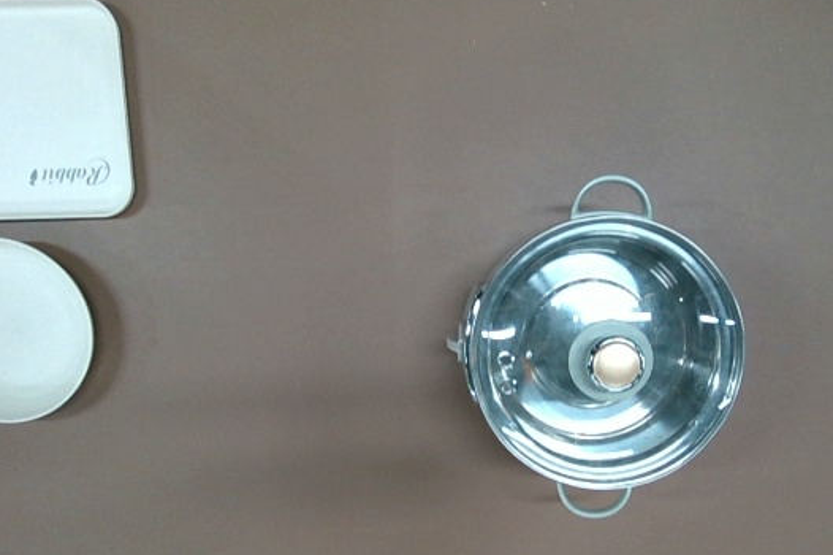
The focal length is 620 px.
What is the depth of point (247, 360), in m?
0.674
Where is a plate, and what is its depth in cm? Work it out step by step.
Pixel: (40, 336)
Opposite edges: (39, 252), (39, 416)
Size in the image = 416 - 252 = 164 px
Actual size: about 17.8 cm
Depth = focal length * actual size / size in the image = 620 * 17.8 / 164 = 67.3 cm
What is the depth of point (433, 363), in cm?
67.2
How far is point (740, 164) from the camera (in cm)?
64.1
